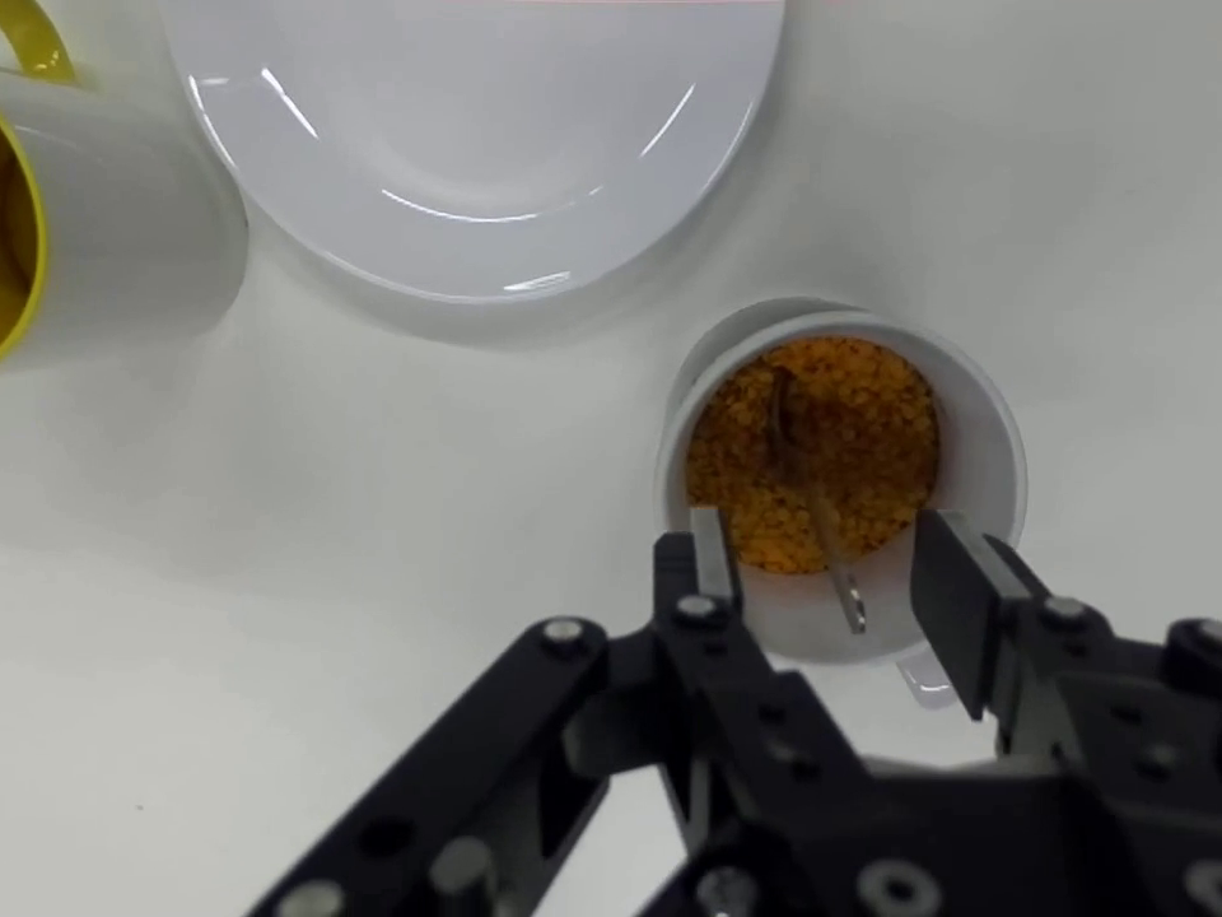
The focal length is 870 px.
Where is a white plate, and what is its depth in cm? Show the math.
Pixel: (477, 142)
Opposite edges: (220, 152), (732, 152)
Apparent size = 732 - 220 = 512 px
True size ~ 16.2 cm
Distance = focal length * true size / apparent size = 870 * 16.2 / 512 = 27.5 cm
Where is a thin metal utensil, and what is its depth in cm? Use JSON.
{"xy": [783, 447], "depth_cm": 25.3}
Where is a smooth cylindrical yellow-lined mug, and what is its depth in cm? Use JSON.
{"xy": [52, 227], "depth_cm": 20.8}
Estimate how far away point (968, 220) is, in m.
0.287
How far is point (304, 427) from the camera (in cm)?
31.2
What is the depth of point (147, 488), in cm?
32.0
